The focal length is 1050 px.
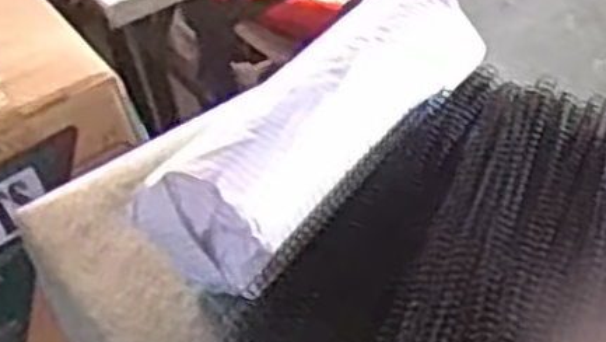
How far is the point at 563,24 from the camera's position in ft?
2.81

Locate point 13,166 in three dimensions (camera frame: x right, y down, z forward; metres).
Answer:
(-0.310, -0.007, 1.205)

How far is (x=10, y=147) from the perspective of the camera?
1.20 metres

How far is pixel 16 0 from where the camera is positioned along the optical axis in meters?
1.44

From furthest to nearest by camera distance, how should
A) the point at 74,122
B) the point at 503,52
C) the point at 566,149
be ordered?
1. the point at 74,122
2. the point at 503,52
3. the point at 566,149

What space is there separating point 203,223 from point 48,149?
24.04 inches

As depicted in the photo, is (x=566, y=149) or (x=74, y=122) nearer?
(x=566, y=149)

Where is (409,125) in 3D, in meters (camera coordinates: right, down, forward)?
(0.071, -0.030, 0.701)

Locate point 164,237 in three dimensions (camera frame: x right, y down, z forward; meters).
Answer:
(-0.084, 0.041, 0.673)

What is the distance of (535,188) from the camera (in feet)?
1.96

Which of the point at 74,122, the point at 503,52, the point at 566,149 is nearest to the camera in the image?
the point at 566,149

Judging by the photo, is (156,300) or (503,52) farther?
(503,52)

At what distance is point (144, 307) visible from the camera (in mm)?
718

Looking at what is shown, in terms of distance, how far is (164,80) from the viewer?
1963 mm

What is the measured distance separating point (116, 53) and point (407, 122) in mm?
1359

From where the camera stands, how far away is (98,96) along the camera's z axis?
3.999 ft

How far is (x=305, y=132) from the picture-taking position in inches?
26.28

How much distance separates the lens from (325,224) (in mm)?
663

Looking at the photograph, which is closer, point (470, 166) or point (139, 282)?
point (470, 166)

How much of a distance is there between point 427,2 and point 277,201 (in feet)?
0.69

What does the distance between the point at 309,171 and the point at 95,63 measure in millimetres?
644

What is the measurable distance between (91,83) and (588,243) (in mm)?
773

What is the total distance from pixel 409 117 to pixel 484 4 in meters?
0.24
